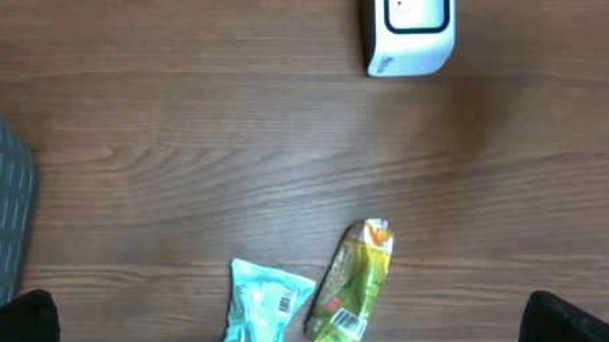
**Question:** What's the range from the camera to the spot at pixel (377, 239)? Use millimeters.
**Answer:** 431 mm

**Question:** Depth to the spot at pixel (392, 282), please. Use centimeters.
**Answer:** 48.1 cm

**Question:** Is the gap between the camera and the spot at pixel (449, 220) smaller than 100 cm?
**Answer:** Yep

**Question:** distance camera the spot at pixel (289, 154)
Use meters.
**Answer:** 0.493 m

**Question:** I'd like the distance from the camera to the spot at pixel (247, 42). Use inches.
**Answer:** 20.2 in

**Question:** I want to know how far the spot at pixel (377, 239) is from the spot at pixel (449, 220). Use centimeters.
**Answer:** 11.8 cm

